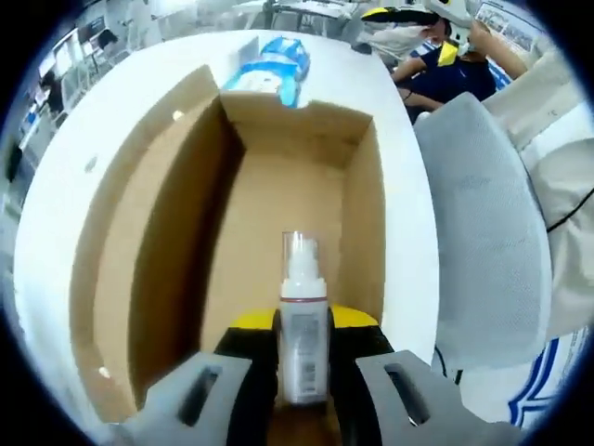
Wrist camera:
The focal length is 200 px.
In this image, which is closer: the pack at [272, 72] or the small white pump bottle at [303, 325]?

The small white pump bottle

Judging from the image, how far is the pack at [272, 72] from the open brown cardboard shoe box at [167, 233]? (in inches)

11.9 inches

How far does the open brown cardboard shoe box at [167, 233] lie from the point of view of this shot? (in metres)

0.120 metres

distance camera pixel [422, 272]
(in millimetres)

212 millimetres

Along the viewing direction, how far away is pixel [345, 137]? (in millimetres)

189 millimetres

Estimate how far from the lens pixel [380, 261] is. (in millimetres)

116 millimetres

